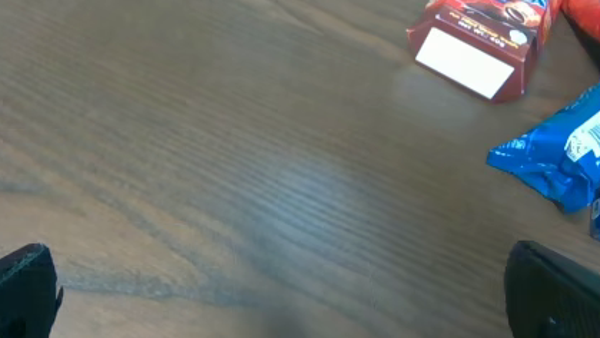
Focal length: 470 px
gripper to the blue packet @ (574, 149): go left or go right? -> right
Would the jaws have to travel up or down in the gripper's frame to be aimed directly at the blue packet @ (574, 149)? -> down
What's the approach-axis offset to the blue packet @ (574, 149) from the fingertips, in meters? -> 0.139 meters
